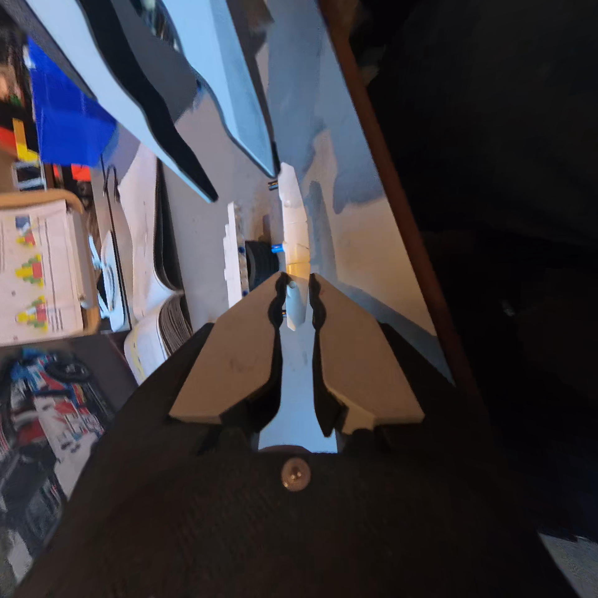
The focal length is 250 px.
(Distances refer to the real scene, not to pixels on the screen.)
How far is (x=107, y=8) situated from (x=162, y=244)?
0.249 m

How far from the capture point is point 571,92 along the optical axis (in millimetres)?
145

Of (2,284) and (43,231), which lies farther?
(43,231)

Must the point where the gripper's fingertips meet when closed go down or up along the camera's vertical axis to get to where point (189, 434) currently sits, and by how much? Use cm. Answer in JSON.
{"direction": "down", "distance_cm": 4.7}

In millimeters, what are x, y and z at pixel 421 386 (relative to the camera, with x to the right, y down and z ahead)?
(35, 25, 72)

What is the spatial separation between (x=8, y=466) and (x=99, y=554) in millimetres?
483

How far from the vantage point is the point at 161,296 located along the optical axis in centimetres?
33.9

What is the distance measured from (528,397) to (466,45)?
0.265m

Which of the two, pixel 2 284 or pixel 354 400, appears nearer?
pixel 354 400

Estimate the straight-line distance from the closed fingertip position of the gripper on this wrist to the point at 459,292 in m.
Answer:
0.198

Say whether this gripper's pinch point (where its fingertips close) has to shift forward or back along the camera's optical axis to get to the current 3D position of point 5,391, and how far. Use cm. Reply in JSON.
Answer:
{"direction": "forward", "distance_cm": 18.9}

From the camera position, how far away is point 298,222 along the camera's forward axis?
145mm

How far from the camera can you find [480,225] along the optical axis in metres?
0.215

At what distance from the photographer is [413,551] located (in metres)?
0.041

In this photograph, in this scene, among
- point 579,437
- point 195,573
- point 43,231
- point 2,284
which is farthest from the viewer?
point 43,231

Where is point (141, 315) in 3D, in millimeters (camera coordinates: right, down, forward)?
(-264, 27, 420)

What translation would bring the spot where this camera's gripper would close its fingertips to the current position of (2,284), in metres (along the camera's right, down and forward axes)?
(-0.545, -0.011, 0.310)

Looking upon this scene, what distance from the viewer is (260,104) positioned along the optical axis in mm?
105

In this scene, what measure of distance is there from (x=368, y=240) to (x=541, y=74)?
148 mm

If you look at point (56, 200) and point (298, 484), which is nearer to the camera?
point (298, 484)

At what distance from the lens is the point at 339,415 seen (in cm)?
7.0

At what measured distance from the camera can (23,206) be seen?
510 millimetres

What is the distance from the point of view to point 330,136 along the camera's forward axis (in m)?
0.154

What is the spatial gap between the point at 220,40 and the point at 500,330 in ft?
0.885

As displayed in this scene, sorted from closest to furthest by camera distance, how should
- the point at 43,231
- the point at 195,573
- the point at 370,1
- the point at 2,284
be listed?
the point at 195,573
the point at 2,284
the point at 43,231
the point at 370,1

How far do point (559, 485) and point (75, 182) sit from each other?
2.626 m

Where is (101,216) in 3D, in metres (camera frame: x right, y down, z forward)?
(-0.527, -0.220, 0.668)
